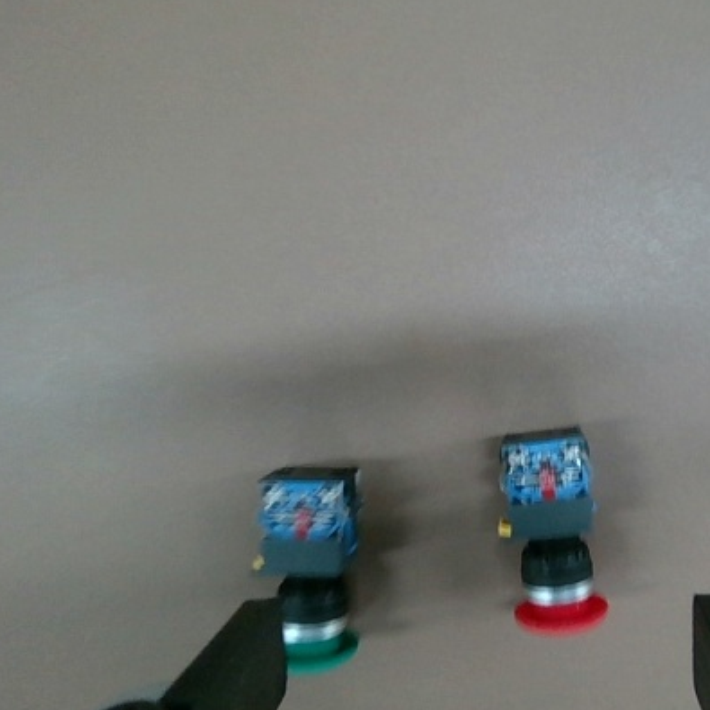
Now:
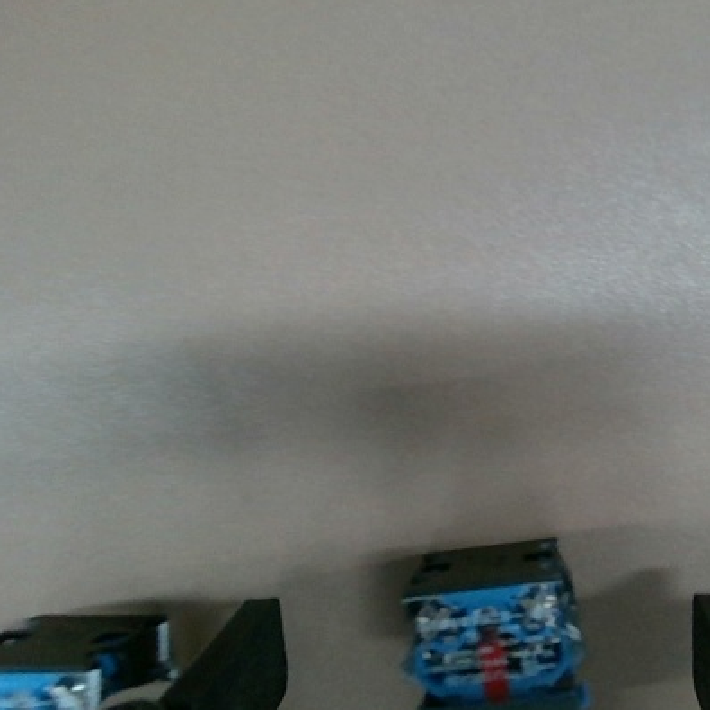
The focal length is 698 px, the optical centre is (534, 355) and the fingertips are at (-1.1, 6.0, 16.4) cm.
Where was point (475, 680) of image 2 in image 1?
[538, 490]
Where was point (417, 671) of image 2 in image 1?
[509, 485]
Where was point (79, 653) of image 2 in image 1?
[326, 477]
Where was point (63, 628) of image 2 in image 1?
[308, 469]
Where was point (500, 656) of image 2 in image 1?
[551, 478]
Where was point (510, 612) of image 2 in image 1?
[556, 455]
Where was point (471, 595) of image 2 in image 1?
[536, 446]
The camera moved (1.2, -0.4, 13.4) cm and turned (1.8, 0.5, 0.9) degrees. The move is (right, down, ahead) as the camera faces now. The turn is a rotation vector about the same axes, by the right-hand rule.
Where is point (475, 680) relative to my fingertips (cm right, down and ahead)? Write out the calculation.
Match in image 1: (538, 490)
Lens distortion: small
Without the rotation = (538, 490) rotated by (-1.8, -0.5, -0.9) degrees = (534, 513)
Shift in y = 513 - 680 = -167 px
Pixels from centre = 513 - 355 = 158 px
Depth = (focal length × move down - pixels from centre × move ahead) / shift = (698 × (-0.4) - 158 × 13.4) / (-167) = (-279.2 - 2117.2) / (-167) = -2396.4 / (-167) = 14.3 cm
Right of the camera = (x - centre x) × depth / focal length = (475 - 534) × 14.3 / 698 = -1.2 cm
Down from the camera = (y - centre y) × depth / focal length = (680 - 355) × 14.3 / 698 = 6.7 cm
From the fingertips = (right, down, depth) - fingertips = (-1.2, 6.7, 14.3) - (-1.1, 6.0, 16.4) = (-0.1, 0.7, -2.1) cm
Between the fingers? yes
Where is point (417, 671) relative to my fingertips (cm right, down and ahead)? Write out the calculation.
Match in image 1: (509, 485)
Lens distortion: small
Without the rotation = (509, 485) rotated by (-1.8, -0.5, -0.9) degrees = (505, 508)
Shift in y = 508 - 671 = -163 px
Pixels from centre = 508 - 355 = 153 px
Depth = (focal length × move down - pixels from centre × move ahead) / shift = (698 × (-0.4) - 153 × 13.4) / (-163) = (-279.2 - 2050.2) / (-163) = -2329.4 / (-163) = 14.3 cm
Right of the camera = (x - centre x) × depth / focal length = (417 - 534) × 14.3 / 698 = -2.4 cm
Down from the camera = (y - centre y) × depth / focal length = (671 - 355) × 14.3 / 698 = 6.5 cm
From the fingertips = (right, down, depth) - fingertips = (-2.4, 6.5, 14.3) - (-1.1, 6.0, 16.4) = (-1.3, 0.5, -2.1) cm
Between the fingers? yes
